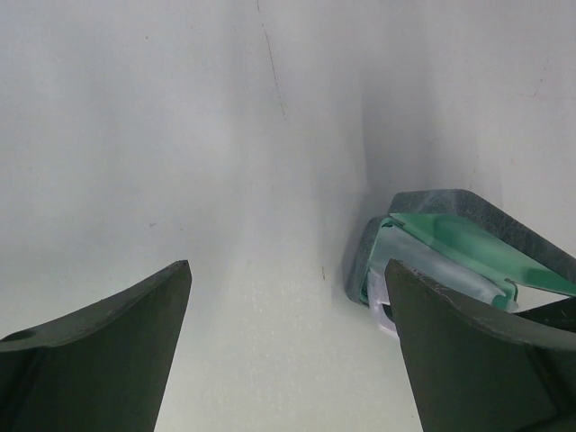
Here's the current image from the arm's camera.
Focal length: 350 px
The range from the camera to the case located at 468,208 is 7.6 inches.
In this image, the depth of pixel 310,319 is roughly 9.5 inches.
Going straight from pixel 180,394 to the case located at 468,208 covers 7.7 inches.
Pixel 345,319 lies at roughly 9.9 inches from the camera.
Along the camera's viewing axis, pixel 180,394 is 8.0 inches out.
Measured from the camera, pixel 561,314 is 7.6 inches away.
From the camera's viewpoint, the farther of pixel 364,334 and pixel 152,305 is pixel 364,334.
